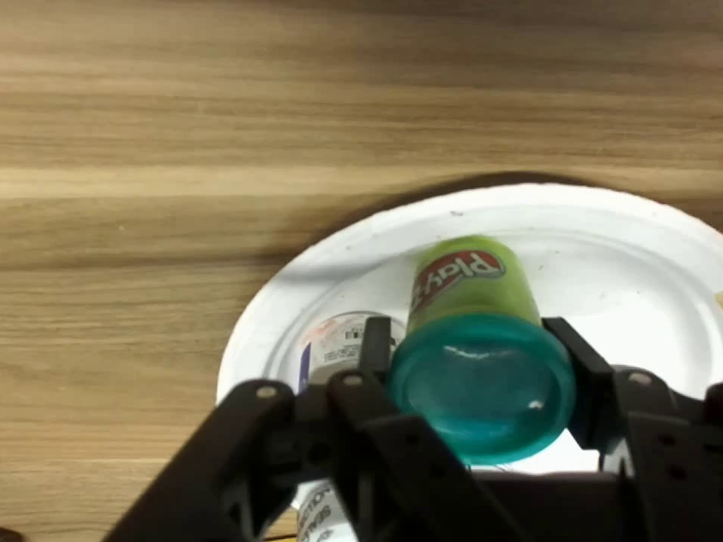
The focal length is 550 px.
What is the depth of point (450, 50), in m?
0.156
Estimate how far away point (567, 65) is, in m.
0.159
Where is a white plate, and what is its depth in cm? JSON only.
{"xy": [652, 283], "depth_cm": 19.6}
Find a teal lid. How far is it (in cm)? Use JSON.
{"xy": [481, 373], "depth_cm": 14.8}
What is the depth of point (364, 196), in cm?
18.6
